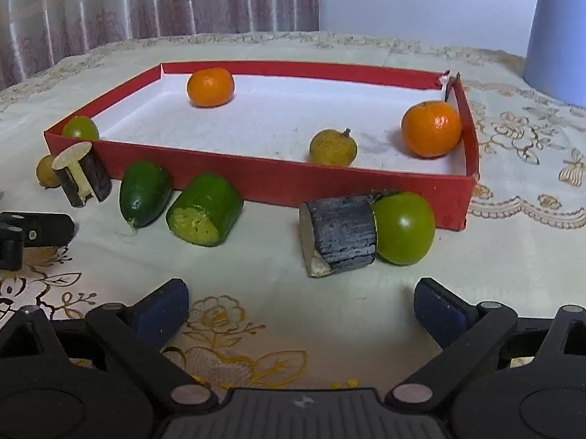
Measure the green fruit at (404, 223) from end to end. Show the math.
Actual size ≈ 3.5 cm
Edges: (401, 192), (408, 264)
Apparent size = √((408 - 401)² + (264 - 192)²) = 72 px
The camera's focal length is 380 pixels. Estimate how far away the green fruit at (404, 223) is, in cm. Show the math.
Distance = focal length × actual size / apparent size = 380 × 3.5 / 72 = 18.5 cm
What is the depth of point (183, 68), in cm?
39.9
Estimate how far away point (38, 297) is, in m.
0.146
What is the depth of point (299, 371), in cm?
13.6
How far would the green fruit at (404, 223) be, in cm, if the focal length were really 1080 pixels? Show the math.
Distance = focal length × actual size / apparent size = 1080 × 3.5 / 72 = 52.5 cm
